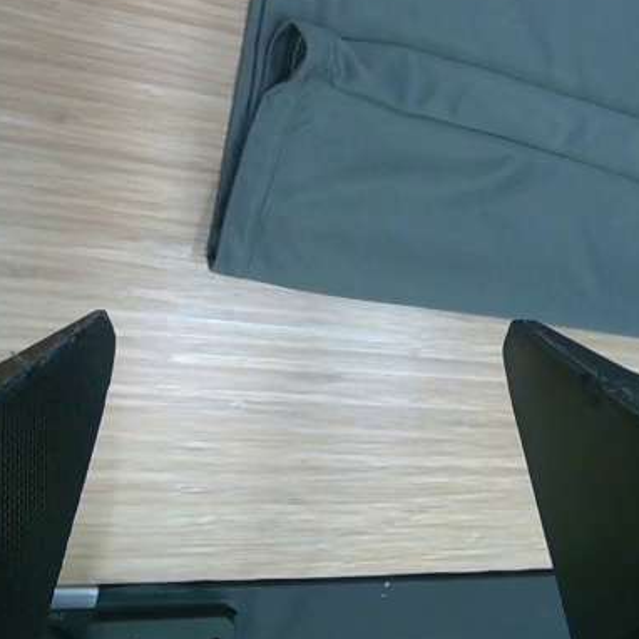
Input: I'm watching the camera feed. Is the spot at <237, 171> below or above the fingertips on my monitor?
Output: Above.
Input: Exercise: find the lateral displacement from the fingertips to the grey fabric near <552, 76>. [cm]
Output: Right by 12.2 centimeters.
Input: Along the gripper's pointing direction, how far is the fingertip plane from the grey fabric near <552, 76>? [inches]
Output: 8.0 inches.
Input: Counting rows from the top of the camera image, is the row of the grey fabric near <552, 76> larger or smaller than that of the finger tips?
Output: Smaller.
